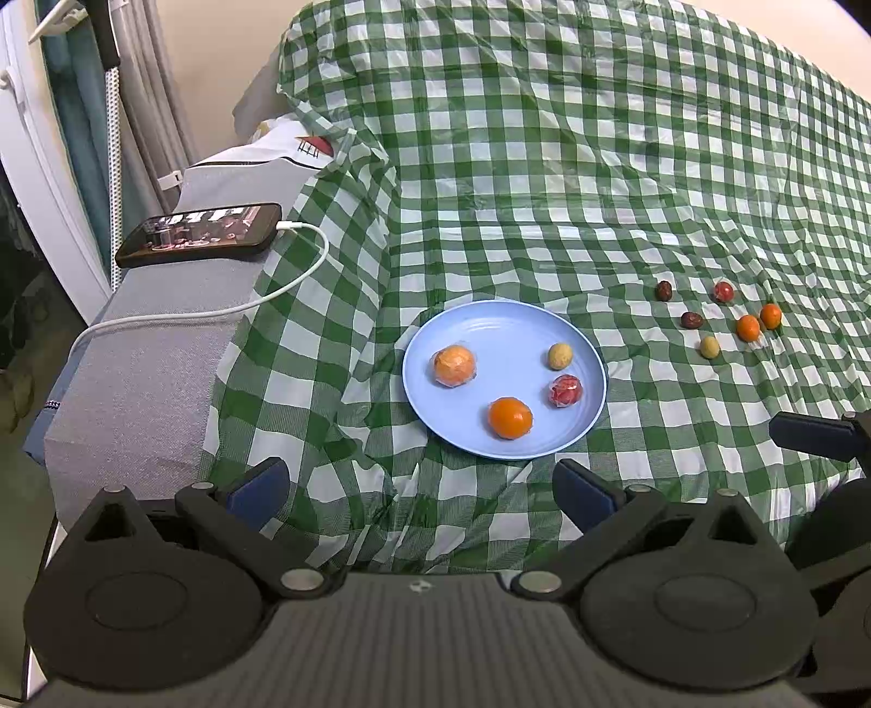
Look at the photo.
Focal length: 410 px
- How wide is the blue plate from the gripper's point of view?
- 20.1 cm.
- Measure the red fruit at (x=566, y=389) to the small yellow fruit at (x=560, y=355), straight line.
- 5.0 cm.
